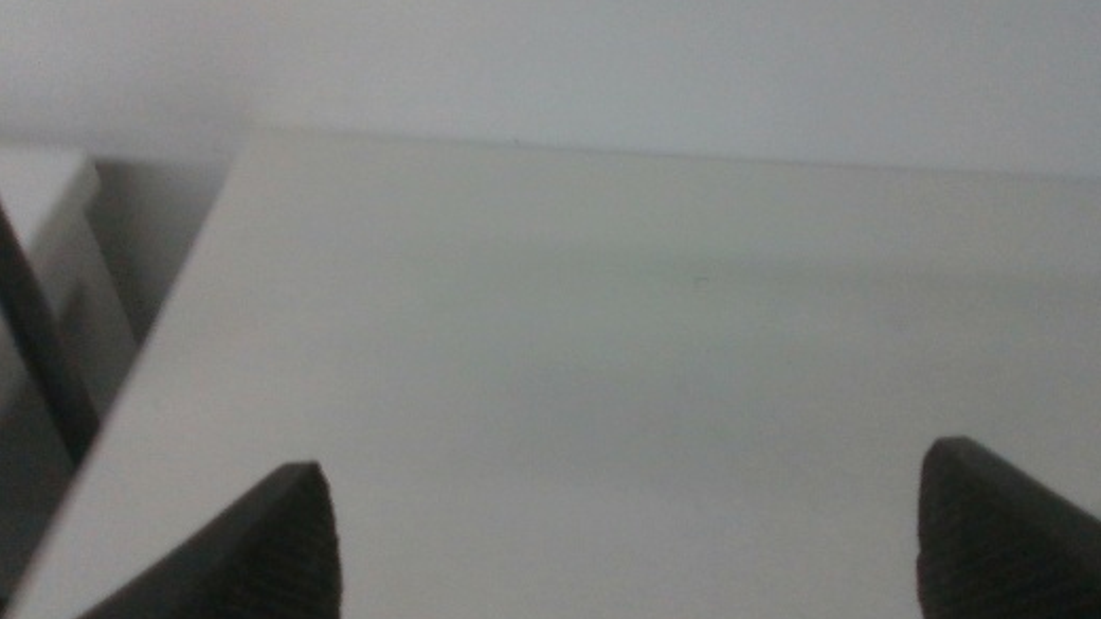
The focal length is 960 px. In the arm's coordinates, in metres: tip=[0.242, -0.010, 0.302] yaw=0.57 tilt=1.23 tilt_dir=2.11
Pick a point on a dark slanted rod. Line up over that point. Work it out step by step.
Dark slanted rod: pixel (5, 255)
Where the gripper would land: below the picture
Error right in the picture ≈ -0.236 m
Error up in the picture ≈ 0.238 m
Picture right, in the arm's axes = (cos(yaw), sin(yaw)) = (cos(0.57), sin(0.57)) = (0.842, 0.540)
Picture up, in the arm's axes = (-sin(yaw), cos(yaw)) = (-0.540, 0.842)
Move = error right × picture right + error up × picture up = -0.236 × (0.842, 0.540) + 0.238 × (-0.540, 0.842) = (-0.327, 0.073) m
Target = tip + move = (0.242, -0.010) + (-0.327, 0.073) = (-0.085, 0.063) m
Distance to move = √((-0.327)² + 0.073²) = 0.335 m
Lined up before the move (within 0.02 m)? 0.335 ≥ 0.02, so no
